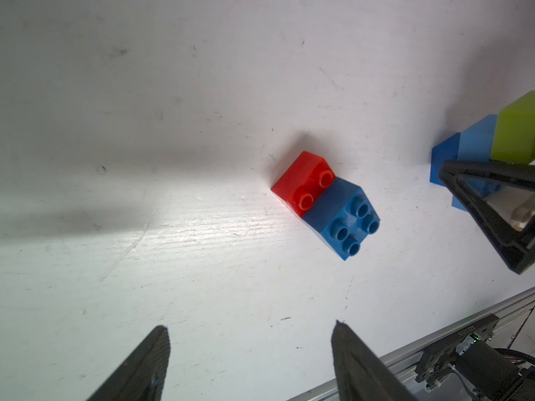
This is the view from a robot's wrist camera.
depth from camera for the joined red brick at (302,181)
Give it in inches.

5.0

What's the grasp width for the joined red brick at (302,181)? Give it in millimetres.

31

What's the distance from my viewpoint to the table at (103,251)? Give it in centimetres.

11.9

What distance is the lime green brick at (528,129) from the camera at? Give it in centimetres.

13.7

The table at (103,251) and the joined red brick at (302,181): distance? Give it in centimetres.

10.9

